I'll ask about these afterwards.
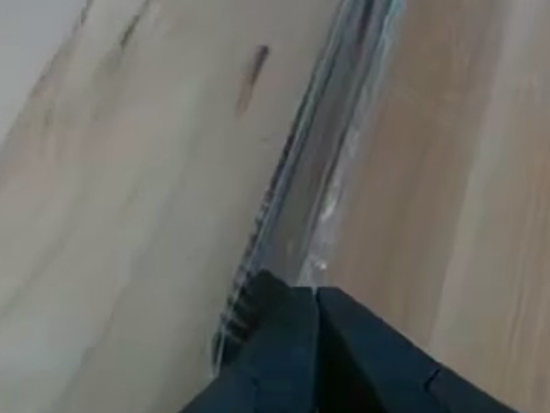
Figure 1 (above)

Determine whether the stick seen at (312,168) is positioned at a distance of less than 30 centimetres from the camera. Yep.
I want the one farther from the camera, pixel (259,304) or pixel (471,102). Pixel (471,102).
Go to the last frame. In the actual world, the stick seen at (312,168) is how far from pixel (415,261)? 2.6 centimetres.
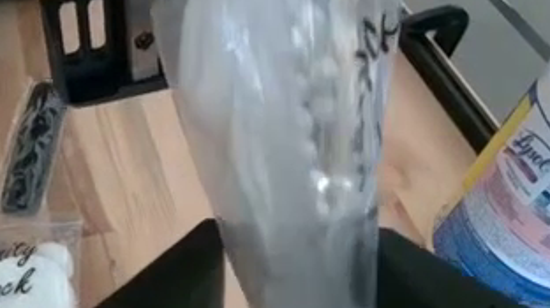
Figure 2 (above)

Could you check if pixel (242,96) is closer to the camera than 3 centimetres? Nope.
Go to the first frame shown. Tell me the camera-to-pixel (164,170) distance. 11.1 centimetres.
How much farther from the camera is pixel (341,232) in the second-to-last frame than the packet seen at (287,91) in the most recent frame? 4.0 centimetres.
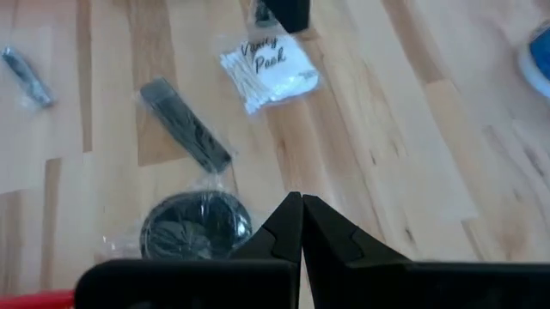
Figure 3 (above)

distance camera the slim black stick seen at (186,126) 28.3 centimetres.
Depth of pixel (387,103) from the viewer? 30.2 centimetres.
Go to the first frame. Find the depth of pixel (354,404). 7.6 centimetres.
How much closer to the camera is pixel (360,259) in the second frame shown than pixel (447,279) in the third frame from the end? 2.9 centimetres.
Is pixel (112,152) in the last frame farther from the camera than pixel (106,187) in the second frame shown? Nope.
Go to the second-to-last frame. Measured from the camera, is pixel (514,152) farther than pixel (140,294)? Yep.
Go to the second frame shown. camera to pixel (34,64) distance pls 47.7 centimetres.
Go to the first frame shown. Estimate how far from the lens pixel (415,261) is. 11.5 centimetres.
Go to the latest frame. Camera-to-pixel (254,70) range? 29.0 centimetres.
